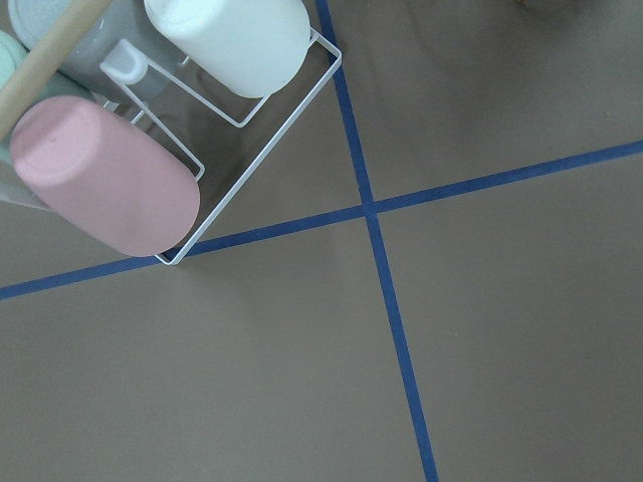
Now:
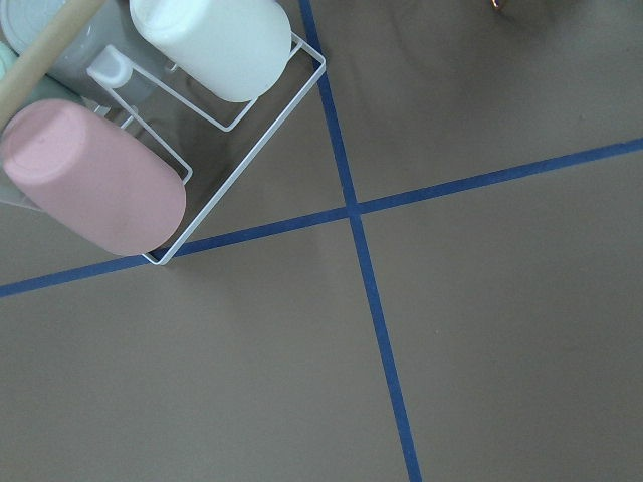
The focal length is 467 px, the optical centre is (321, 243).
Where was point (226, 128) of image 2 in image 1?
[239, 123]
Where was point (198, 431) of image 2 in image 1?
[211, 433]
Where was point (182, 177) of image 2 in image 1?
[194, 175]
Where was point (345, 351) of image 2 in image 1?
[360, 353]
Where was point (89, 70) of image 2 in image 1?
[103, 66]
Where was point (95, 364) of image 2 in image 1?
[106, 365]
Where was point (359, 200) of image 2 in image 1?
[375, 198]
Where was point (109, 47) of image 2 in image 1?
[122, 41]
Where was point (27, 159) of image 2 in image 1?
[39, 159]
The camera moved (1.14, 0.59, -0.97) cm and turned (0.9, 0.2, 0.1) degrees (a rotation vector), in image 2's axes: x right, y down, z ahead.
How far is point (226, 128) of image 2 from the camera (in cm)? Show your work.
In image 1: (239, 123)
Lens distortion: small
With the camera's turn undone = (239, 123) rotated by (-0.9, -0.2, -0.1) degrees = (237, 131)
Parallax in x = 237 - 226 = 11 px
Pixels from centre = 237 - 321 = -84 px
Depth = (focal length · move right - pixels from centre · move ahead) / parallax = (467 · 1.14 - (-84) · (-0.97)) / 11 = (532.38 - 81.48) / 11 = 450.9 / 11 = 41.0 cm
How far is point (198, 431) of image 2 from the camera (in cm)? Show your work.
In image 1: (211, 433)
Lens distortion: small
With the camera's turn undone = (211, 433) rotated by (-0.9, -0.2, -0.1) degrees = (209, 442)
Parallax in x = 209 - 198 = 11 px
Pixels from centre = 209 - 321 = -112 px
Depth = (focal length · move right - pixels from centre · move ahead) / parallax = (467 · 1.14 - (-112) · (-0.97)) / 11 = (532.38 - 108.64) / 11 = 423.74 / 11 = 38.5 cm
